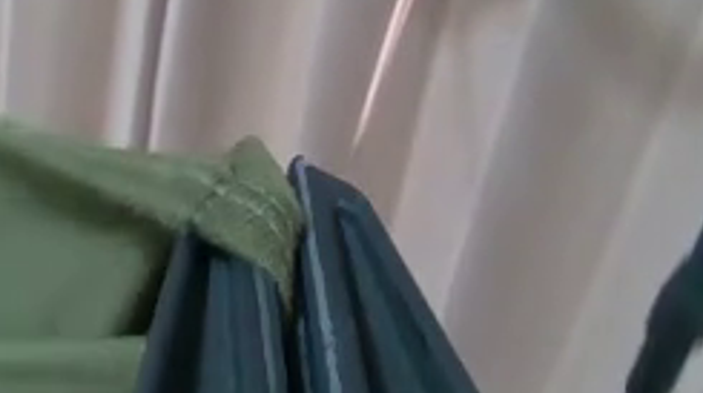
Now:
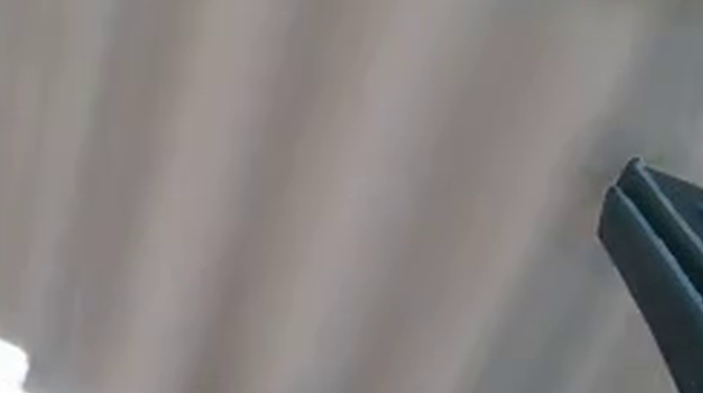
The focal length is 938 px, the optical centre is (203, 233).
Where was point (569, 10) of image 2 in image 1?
[600, 124]
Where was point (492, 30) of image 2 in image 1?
[523, 147]
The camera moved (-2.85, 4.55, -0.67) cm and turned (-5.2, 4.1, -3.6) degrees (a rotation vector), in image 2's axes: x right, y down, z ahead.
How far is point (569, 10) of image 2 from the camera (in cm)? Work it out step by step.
In image 1: (600, 124)
Lens distortion: small
With the camera's turn undone = (600, 124) rotated by (5.2, -4.1, 3.6) degrees = (536, 64)
Parallax in y = 64 − 10 = 54 px
Pixels from centre = 64 − 233 = -169 px
Depth = (focal length × move down − pixels from centre × move ahead) ÷ parallax = (938 × 4.55 − (-169) × (-0.67)) ÷ 54 = (4267.9 − 113.23) ÷ 54 = 4154.67 ÷ 54 = 76.9 cm
